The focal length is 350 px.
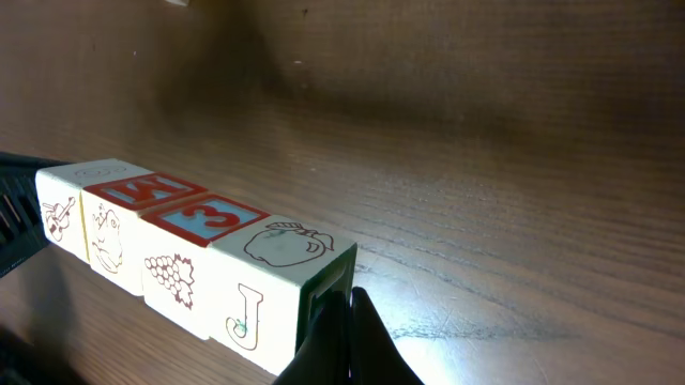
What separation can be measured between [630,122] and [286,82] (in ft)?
0.646

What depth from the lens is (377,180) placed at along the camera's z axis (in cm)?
21.5

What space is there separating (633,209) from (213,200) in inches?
7.44

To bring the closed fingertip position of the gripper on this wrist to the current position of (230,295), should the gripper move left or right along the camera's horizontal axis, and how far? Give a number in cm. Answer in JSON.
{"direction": "left", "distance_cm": 2.9}

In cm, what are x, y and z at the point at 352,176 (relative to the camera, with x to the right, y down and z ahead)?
(0.8, -0.9, 22.2)

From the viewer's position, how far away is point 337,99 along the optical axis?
0.226 metres

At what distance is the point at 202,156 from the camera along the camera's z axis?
0.898 feet

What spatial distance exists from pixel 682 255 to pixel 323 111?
0.652ft

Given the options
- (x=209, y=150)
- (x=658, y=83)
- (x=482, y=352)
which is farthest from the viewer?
(x=209, y=150)

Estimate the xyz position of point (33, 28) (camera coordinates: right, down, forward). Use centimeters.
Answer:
(-33.0, -17.5, 37.2)

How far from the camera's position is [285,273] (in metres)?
0.087

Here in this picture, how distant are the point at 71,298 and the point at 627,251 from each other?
1.489 ft

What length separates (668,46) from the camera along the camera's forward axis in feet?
0.519

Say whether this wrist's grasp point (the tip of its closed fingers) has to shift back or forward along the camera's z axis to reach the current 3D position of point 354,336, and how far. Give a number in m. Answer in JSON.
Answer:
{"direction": "back", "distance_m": 0.027}

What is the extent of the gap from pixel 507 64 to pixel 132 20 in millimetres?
313

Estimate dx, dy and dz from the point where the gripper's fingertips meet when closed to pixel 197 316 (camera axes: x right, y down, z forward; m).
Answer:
(-0.041, 0.001, 0.004)

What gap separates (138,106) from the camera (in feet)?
0.998

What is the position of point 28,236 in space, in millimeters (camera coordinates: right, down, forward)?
(-129, 19, 142)

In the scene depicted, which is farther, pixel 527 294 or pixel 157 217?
pixel 527 294

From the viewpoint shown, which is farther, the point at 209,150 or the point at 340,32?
the point at 209,150

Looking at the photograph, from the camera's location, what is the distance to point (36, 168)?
0.144 metres

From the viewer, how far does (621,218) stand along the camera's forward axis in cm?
16.5

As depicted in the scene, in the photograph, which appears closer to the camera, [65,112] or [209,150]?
[209,150]

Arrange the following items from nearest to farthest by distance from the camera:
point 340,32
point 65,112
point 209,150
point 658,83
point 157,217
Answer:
point 157,217 → point 658,83 → point 340,32 → point 209,150 → point 65,112

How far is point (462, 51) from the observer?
194mm

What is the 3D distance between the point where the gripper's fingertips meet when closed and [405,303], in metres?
0.125

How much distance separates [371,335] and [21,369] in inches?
18.83
